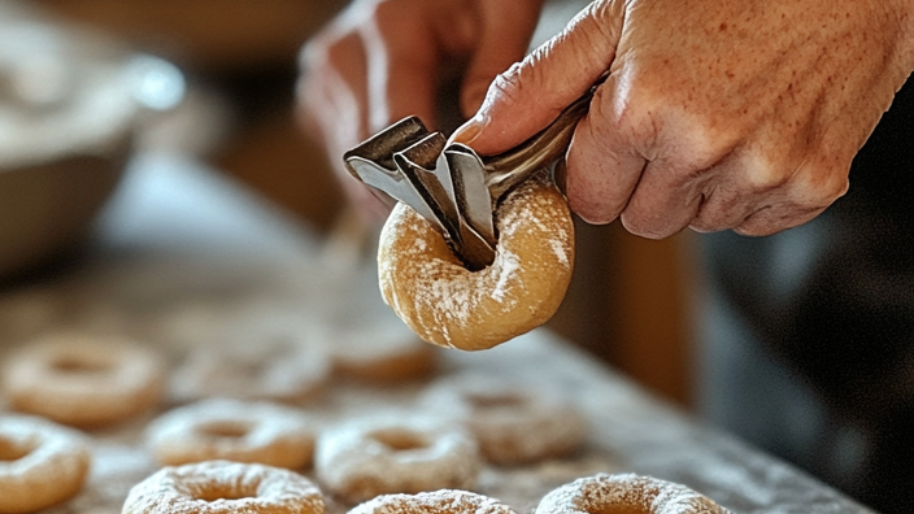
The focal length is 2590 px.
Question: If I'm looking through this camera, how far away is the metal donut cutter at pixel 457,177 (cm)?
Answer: 77.8 cm

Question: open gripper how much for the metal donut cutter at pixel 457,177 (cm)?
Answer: 4.1 cm

